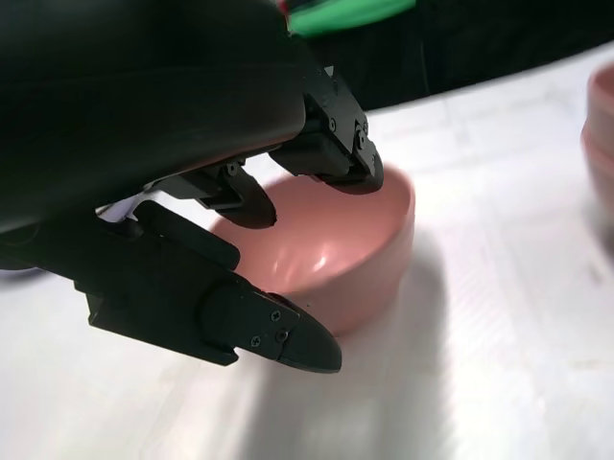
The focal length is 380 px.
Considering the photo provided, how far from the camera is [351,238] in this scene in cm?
25.6

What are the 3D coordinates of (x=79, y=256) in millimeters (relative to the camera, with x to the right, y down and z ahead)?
(-46, 5, 75)

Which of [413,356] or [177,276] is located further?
[413,356]

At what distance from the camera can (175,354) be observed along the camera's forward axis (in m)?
0.236

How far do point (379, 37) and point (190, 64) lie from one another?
72.2cm

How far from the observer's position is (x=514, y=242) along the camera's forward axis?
22.2cm

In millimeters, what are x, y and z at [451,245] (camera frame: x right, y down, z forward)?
(87, 10, 237)

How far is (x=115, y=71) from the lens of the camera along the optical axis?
0.056 meters

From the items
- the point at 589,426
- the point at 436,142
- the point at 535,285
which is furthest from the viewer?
the point at 436,142

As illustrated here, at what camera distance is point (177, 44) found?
0.206 feet

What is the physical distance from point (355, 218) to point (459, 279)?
0.075 m

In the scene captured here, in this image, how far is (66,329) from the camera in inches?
11.87

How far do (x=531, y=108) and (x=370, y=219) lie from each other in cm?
23.8

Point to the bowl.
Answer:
[354, 259]

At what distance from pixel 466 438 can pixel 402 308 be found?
0.245 feet

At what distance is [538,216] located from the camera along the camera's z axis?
23.4cm

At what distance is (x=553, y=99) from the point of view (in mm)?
366

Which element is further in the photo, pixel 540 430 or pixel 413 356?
pixel 413 356
